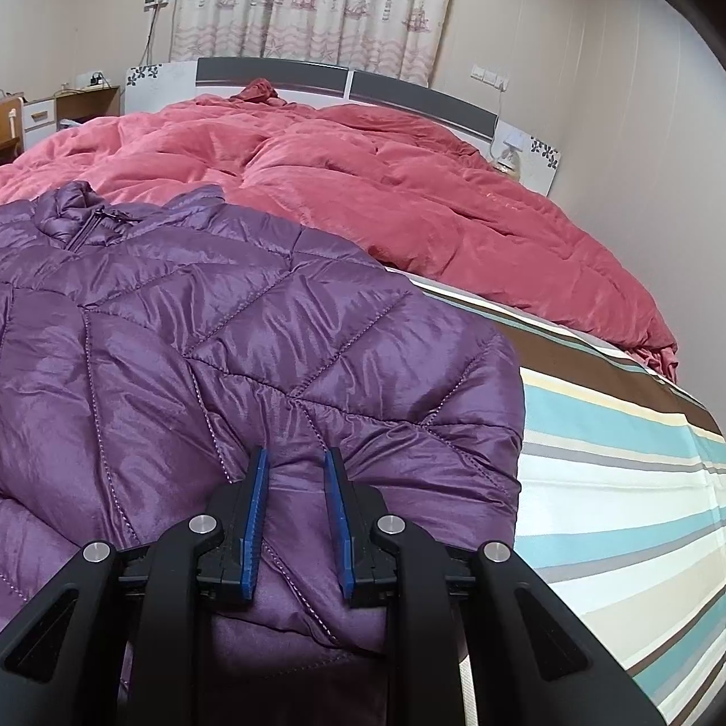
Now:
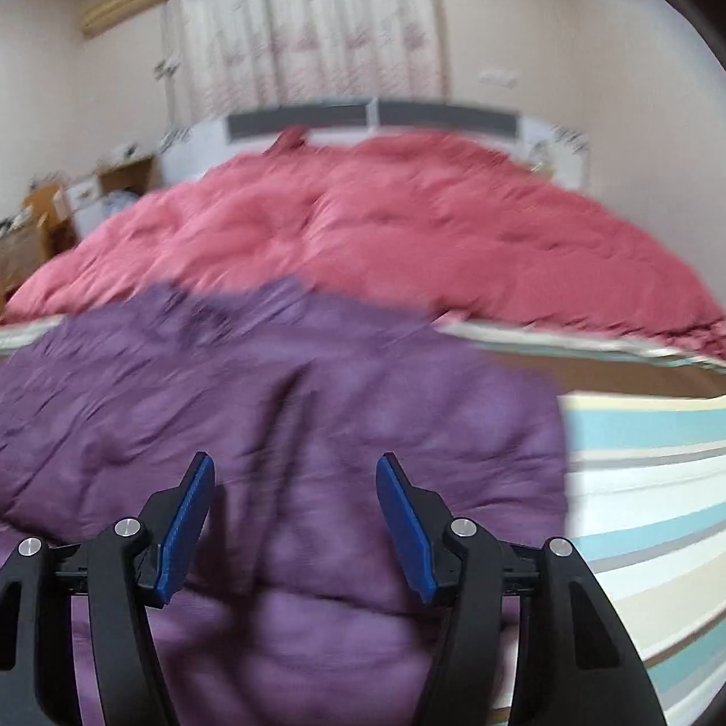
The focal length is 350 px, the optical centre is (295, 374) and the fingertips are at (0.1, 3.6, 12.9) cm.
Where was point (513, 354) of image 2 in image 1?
[454, 307]
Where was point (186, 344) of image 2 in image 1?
[78, 240]
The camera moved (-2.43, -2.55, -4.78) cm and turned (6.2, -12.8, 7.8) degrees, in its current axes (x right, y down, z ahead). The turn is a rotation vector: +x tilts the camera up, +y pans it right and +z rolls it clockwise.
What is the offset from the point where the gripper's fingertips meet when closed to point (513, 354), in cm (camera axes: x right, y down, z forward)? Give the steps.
Same point in image 1: (454, 307)
Lens distortion: too large to triangulate
Depth by eye ≈ 25.8 cm
Right of the camera ≈ 18.7 cm
Down from the camera ≈ -1.7 cm
From the fingertips = (right, down, depth) - fingertips = (18.7, -1.7, 25.8) - (0.1, 3.6, 12.9) = (18.6, -5.3, 12.9) cm
Would the fingertips close on that exact spot? no
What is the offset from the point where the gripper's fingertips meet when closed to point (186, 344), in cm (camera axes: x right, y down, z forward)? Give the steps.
Same point in image 1: (78, 240)
Lens distortion: too large to triangulate
Depth by eye ≈ 28.2 cm
Right of the camera ≈ -9.2 cm
Down from the camera ≈ -2.5 cm
From the fingertips = (right, down, depth) - fingertips = (-9.2, -2.5, 28.2) - (0.1, 3.6, 12.9) = (-9.3, -6.1, 15.3) cm
Would the fingertips close on that exact spot? no
